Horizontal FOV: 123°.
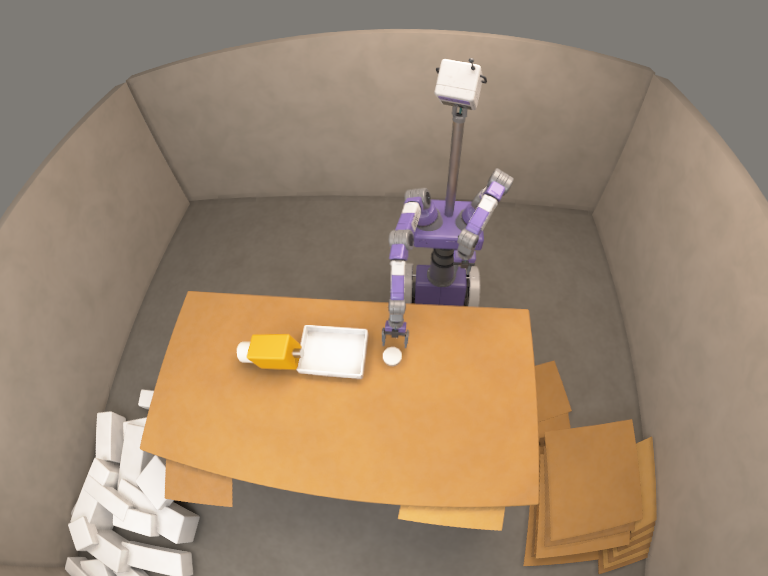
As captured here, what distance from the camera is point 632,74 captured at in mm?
1906

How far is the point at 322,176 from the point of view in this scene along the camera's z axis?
10.558 ft

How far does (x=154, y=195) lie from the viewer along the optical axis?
2926mm

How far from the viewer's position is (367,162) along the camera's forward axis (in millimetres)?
3040

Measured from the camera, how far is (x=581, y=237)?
299.7cm

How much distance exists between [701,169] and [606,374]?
1.61m

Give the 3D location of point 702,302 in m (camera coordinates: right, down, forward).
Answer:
(1.909, 0.087, 1.552)

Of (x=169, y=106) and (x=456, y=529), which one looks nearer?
(x=456, y=529)

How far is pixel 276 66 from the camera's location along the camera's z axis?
7.435 feet

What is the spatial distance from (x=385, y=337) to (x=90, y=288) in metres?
2.42

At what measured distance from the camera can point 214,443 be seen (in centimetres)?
149.5

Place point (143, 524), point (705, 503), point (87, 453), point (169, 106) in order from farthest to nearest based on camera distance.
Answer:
1. point (169, 106)
2. point (87, 453)
3. point (143, 524)
4. point (705, 503)

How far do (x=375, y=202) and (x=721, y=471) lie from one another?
11.227ft

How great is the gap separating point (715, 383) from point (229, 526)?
312.2 cm

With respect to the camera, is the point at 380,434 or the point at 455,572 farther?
the point at 455,572

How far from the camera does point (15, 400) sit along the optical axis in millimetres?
1396

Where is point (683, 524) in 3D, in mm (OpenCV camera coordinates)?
(1818, 1436, 1288)

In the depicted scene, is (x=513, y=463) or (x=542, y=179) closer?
(x=513, y=463)

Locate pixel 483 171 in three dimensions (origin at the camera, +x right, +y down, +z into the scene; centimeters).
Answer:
(88.2, -103.3, 298.6)

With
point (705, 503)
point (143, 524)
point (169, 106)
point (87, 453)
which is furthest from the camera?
point (169, 106)

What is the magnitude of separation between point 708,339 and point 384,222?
8.858 feet

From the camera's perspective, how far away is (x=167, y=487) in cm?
137.9

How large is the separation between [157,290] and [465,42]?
10.900ft
